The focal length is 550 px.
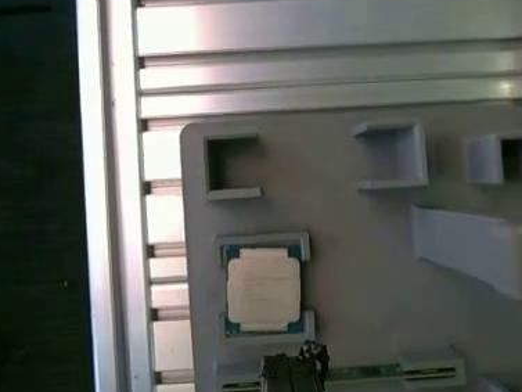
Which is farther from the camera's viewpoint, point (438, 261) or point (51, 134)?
point (51, 134)

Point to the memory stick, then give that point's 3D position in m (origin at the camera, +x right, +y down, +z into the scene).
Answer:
(367,374), at (0.063, 0.106, 0.333)

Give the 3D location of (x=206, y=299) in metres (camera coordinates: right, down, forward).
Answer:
(-0.033, 0.064, 0.342)

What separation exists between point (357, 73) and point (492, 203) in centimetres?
11.7

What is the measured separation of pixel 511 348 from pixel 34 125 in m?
1.068

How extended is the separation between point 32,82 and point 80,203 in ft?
0.932

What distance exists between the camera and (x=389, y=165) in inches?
13.53

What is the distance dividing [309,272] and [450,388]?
0.114m

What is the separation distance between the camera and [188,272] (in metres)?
0.342

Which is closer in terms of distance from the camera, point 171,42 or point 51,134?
point 171,42

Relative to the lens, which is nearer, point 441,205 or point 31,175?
point 441,205

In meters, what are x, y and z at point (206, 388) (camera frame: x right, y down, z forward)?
(-0.033, 0.118, 0.343)

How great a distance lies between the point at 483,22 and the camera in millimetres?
349

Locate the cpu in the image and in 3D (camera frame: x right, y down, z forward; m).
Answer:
[264, 288], at (0.002, 0.054, 0.328)

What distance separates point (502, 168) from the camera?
0.306 m

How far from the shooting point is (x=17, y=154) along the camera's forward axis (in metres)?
1.168

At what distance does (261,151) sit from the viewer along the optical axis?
34.3 cm

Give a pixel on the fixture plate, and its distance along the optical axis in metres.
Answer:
(367, 242), 0.345 metres

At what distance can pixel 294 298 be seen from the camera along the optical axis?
1.080 ft

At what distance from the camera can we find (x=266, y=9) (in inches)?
13.60
